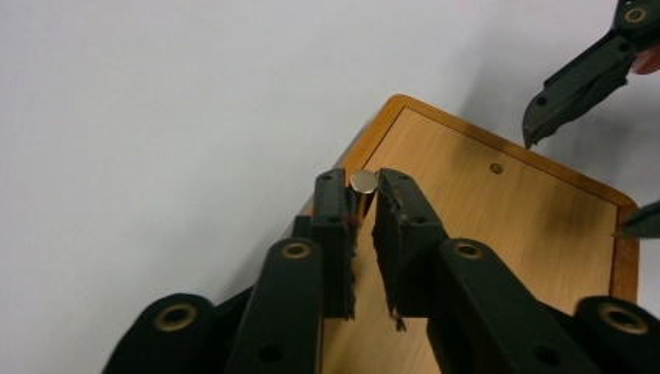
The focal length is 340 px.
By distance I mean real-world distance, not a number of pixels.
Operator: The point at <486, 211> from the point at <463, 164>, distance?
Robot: 0.024m
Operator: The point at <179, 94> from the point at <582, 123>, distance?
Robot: 0.234m
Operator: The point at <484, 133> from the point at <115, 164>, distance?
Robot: 0.177m
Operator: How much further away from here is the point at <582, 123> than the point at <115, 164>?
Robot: 0.037m
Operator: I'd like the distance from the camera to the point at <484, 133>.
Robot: 0.161m
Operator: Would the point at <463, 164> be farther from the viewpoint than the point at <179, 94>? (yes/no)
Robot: No
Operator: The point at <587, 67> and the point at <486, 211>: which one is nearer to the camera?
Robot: The point at <587, 67>
